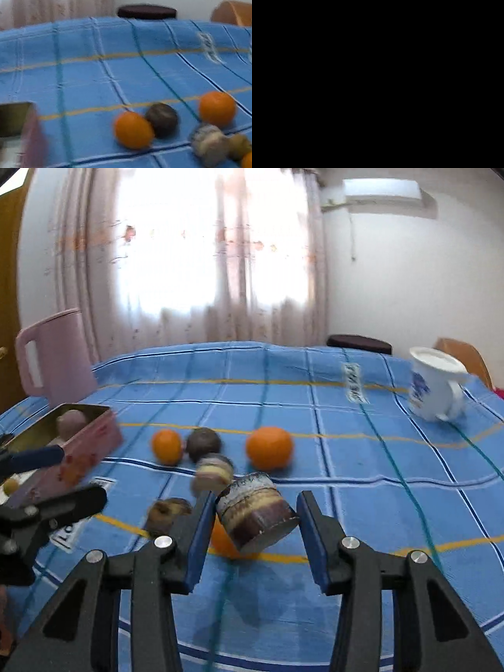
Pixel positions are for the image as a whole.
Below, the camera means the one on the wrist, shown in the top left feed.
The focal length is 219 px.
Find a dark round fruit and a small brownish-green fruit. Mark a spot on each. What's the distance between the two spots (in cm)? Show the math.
Dark round fruit: at (161, 115), depth ≈ 22.8 cm
Small brownish-green fruit: at (241, 146), depth ≈ 20.2 cm
Difference in the image plane ≈ 8.3 cm
Depth difference = 22.8 − 20.2 = 2.6 cm
Straight-line distance = √(difference in the image plane² + depth difference²) = √(8.3² + 2.6²) = 8.7 cm
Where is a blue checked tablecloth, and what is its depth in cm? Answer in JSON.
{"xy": [163, 70], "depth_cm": 36.7}
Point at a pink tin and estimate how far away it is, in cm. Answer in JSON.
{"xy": [27, 141], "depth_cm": 14.6}
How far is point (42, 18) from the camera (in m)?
1.215
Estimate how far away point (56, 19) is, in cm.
142.6
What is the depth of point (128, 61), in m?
0.381
